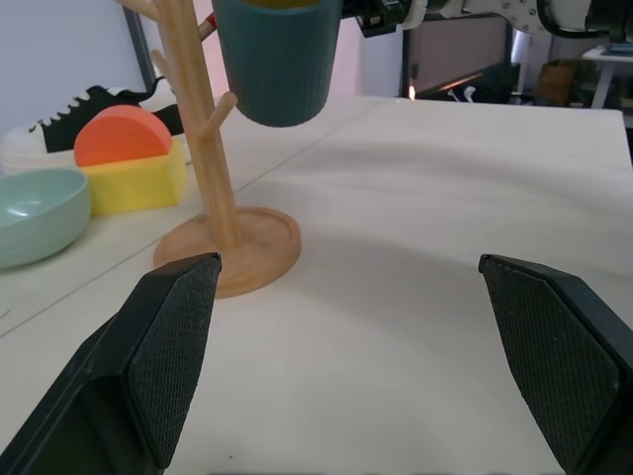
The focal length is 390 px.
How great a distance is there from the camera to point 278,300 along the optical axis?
284 mm

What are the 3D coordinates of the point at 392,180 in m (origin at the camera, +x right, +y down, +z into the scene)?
(0.085, -0.066, 0.442)

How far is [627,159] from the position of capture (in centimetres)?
45.5

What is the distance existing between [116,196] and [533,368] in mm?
433

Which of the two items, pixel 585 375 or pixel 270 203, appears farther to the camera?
pixel 270 203

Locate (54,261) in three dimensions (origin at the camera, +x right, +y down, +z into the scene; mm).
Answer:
(-237, 21, 350)

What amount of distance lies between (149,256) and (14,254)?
0.366 feet

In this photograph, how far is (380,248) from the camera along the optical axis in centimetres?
32.8

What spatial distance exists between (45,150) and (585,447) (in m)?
0.608

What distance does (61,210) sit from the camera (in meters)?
0.335

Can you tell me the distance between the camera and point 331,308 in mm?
272

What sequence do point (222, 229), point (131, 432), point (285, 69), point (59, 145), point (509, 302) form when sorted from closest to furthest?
point (131, 432)
point (509, 302)
point (285, 69)
point (222, 229)
point (59, 145)

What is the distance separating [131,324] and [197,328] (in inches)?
0.81

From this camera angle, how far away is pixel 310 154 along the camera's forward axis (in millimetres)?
536

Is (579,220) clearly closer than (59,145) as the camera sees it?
Yes

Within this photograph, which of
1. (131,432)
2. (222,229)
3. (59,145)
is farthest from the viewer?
(59,145)

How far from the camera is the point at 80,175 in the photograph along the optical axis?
1.319ft

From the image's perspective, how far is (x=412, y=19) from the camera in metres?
0.314

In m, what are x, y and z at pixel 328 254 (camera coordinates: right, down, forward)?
(0.010, 0.013, 0.327)

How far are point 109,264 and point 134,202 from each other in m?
0.104

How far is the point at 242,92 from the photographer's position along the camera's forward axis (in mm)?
262

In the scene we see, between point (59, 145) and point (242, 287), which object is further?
point (59, 145)

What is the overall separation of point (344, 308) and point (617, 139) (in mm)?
486
